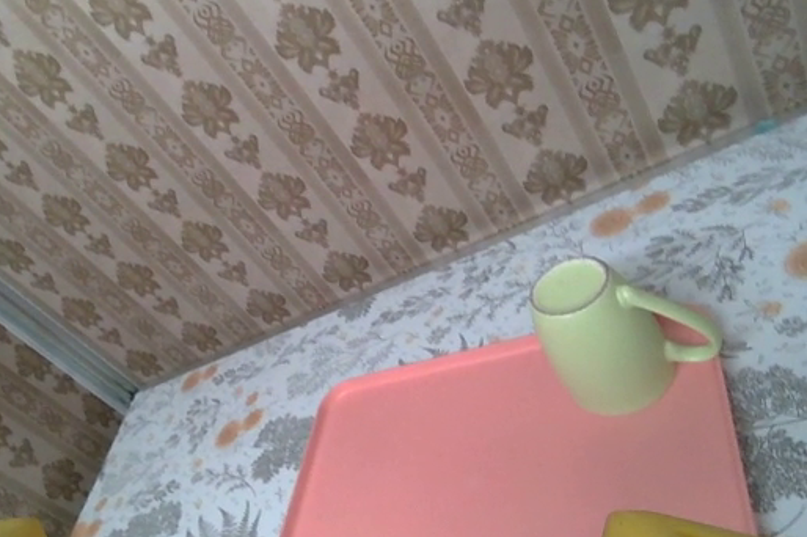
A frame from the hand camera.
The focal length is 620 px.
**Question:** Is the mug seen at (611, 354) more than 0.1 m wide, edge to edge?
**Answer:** No.

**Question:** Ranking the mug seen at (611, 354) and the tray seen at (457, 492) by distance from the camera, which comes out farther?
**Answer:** The tray.

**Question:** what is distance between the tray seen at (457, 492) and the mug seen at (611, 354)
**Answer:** 6.7 in.

